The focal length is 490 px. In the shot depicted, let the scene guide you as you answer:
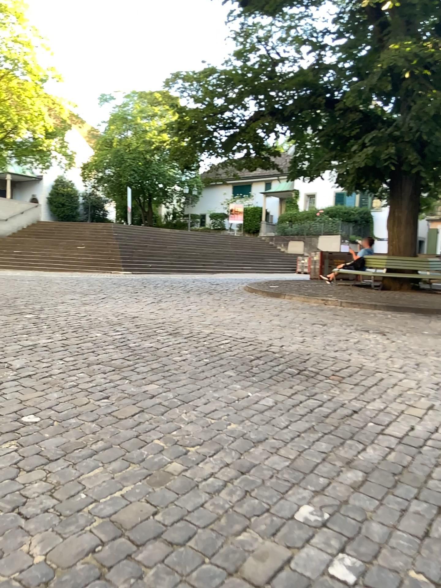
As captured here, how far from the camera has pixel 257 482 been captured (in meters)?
2.47

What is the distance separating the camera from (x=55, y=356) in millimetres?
4535

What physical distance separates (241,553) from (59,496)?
0.90 meters

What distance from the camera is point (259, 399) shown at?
362cm

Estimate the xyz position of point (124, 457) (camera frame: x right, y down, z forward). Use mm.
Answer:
(-522, 927, 2656)

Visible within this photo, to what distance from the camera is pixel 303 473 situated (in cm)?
258

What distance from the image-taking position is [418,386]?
410 cm

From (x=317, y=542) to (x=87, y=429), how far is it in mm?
1553

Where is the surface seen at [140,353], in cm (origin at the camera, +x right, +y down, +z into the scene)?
(-77, 64, 472)

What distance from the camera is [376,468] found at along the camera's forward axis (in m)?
2.67

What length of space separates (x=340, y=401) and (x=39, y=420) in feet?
6.97

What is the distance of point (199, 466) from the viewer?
2.60 metres

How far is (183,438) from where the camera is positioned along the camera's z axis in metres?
2.92

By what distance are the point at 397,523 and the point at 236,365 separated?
2.40 metres

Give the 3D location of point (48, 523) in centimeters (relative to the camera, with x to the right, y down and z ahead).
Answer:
(-73, 100, 206)

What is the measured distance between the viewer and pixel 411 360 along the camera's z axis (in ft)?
15.9

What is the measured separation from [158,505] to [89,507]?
31cm
